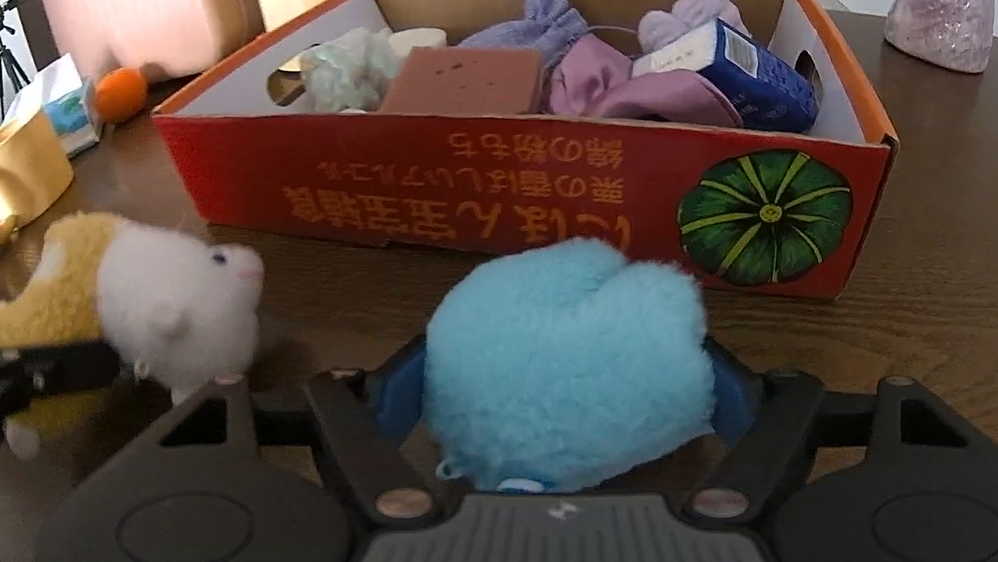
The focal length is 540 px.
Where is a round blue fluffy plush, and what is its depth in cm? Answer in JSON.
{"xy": [569, 370], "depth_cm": 12.1}
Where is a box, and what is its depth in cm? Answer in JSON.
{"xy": [770, 213], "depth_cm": 16.9}
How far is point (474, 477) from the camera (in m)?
0.118
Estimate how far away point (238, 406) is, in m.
0.079
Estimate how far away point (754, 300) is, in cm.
19.5
